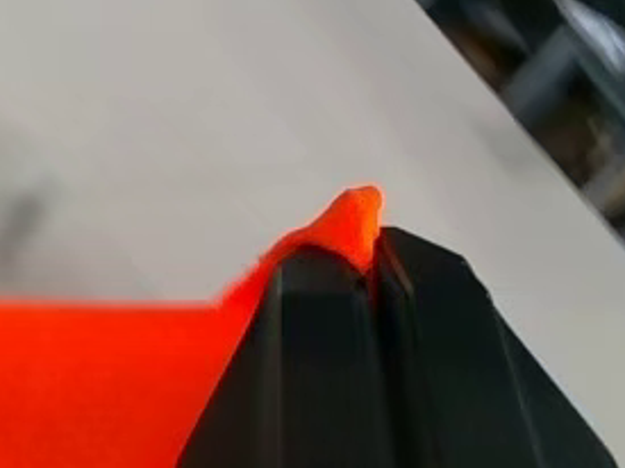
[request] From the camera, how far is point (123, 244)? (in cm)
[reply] 29.9cm.
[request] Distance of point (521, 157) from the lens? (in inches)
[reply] 26.6in.
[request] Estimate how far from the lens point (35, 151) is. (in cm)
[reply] 30.1cm.
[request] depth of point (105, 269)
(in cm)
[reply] 28.6cm.
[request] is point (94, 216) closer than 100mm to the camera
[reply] No.
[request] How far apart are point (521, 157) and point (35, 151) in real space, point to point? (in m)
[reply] 0.452m.
